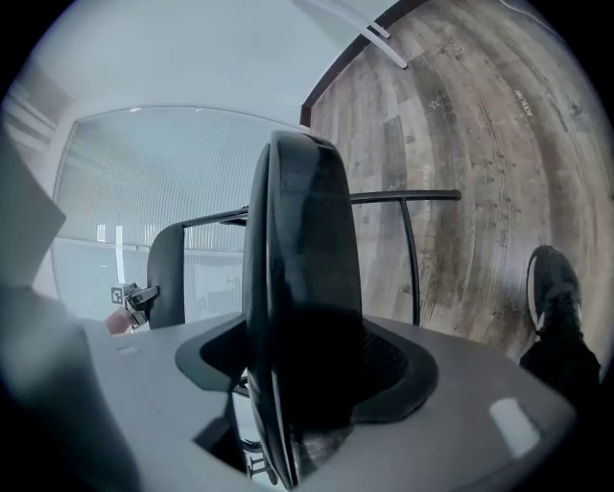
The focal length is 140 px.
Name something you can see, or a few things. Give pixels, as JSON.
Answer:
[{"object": "seat", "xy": [302, 288]}, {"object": "backrest", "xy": [164, 275]}]

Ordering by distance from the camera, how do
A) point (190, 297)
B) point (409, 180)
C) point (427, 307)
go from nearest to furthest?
point (427, 307)
point (409, 180)
point (190, 297)

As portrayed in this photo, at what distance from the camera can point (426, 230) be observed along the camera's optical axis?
1.138 feet

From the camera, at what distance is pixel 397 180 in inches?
16.98

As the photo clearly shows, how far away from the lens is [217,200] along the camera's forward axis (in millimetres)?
881

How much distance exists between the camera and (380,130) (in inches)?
18.72

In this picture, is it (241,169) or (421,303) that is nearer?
(421,303)

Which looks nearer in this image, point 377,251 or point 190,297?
point 377,251

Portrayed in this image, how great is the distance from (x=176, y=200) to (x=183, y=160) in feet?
0.942

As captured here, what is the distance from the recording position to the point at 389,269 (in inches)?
18.00

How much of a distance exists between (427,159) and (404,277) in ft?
1.229

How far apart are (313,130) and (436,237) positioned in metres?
1.246

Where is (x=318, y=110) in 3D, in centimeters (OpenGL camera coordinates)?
(10.4, 115.0, -98.4)

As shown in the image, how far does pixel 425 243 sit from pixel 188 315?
4.562 ft

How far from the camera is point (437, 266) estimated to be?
12.24 inches

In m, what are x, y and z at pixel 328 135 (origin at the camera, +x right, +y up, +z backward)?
(0.153, 0.740, -0.836)

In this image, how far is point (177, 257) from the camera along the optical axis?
1.084 feet

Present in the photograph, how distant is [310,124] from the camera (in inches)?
43.77
